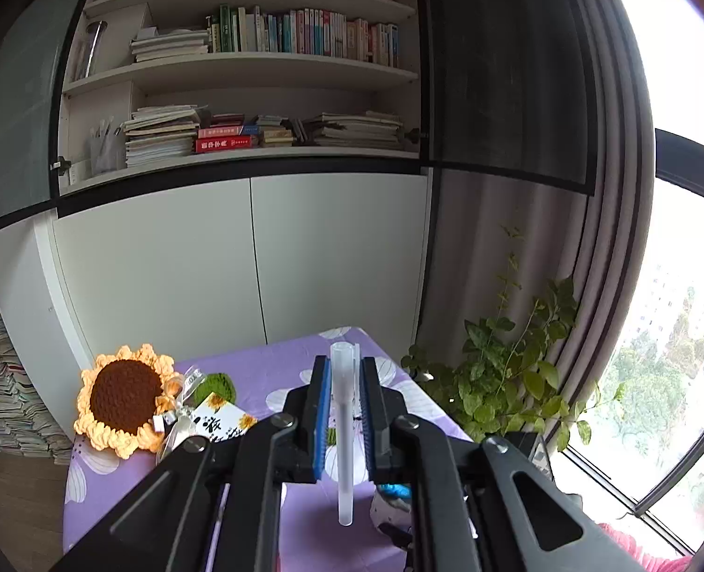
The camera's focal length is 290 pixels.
Order the spot at [304, 125] and the spot at [202, 77] by distance to the camera: which is closest? Answer in a sentence. -> The spot at [202, 77] is the nearer one.
Checking: how far is the spot at [500, 180] from my camera right now, in cm? Tell me briefly. -> 67.5 centimetres.
Quick one: depth of the spot at [420, 286], in cm? Tell me briefly. -> 98.2 centimetres or so.
Depth of the spot at [363, 219] from the viewer, in cm? Answer in a sentence. -> It's roughly 78.0 centimetres from the lens.
